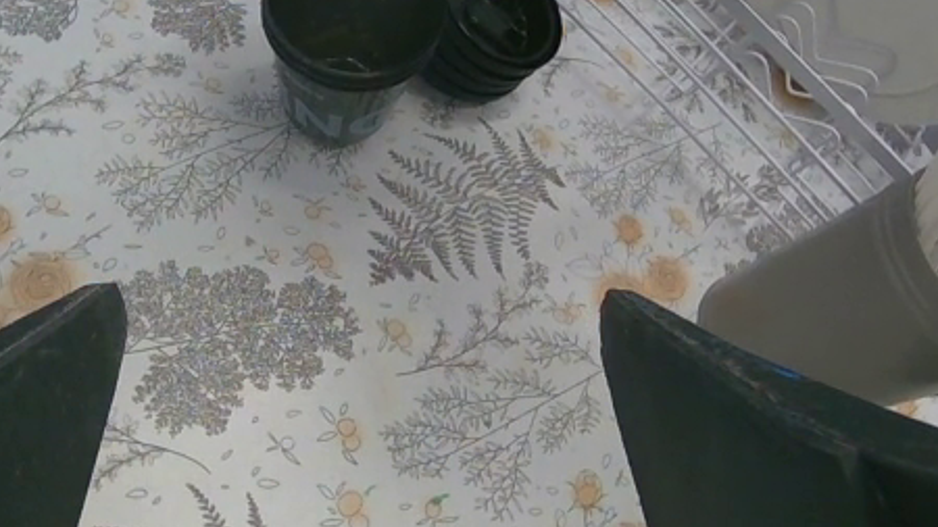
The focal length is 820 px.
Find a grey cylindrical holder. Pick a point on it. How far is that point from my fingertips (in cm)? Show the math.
Where the fingertips would meet: at (359, 308), depth ≈ 14.9 cm
Grey cylindrical holder: at (849, 307), depth ≈ 41.1 cm
Forward = object depth − fingertip depth = 41.1 − 14.9 = 26.2 cm
Right of the fingertips ≈ 24.6 cm
Down from the fingertips ≈ 3.2 cm
Total distance = √(forward² + right² + down²) = √(26.2² + 24.6² + 3.2²) = 36.1 cm
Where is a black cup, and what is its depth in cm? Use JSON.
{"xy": [353, 26], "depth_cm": 44.6}
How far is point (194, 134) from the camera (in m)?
0.458
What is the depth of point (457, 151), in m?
0.512
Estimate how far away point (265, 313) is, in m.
0.424
